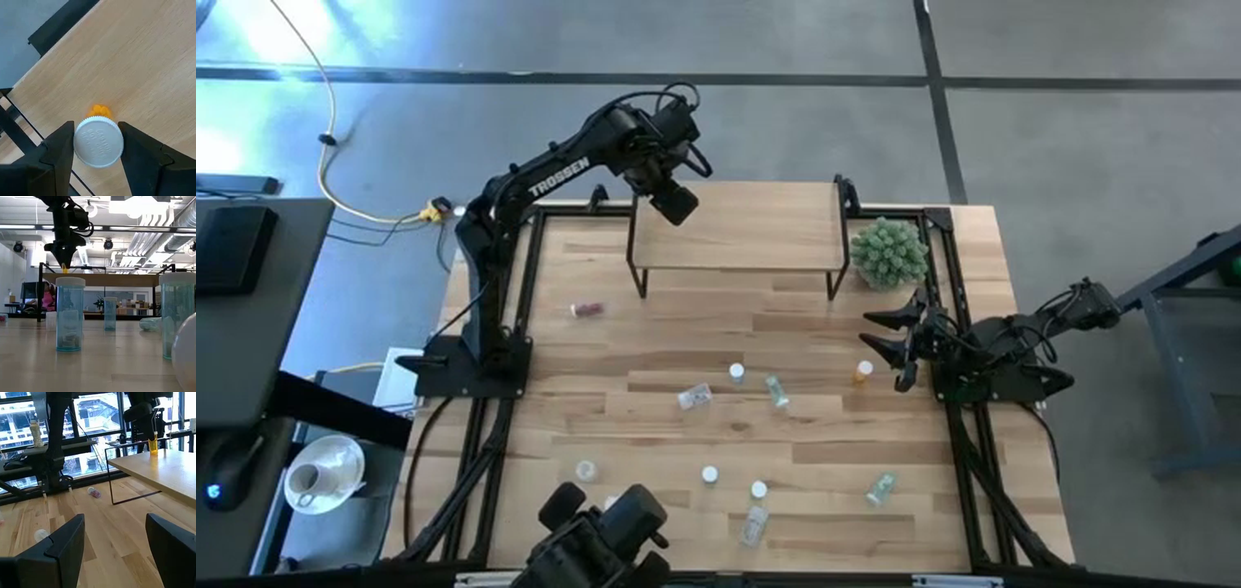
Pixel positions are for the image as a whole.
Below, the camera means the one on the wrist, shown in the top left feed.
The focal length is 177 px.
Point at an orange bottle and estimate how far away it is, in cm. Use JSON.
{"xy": [97, 141], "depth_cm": 9.0}
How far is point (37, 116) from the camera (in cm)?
15.5
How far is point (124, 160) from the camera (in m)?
0.093
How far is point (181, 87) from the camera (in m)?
0.137
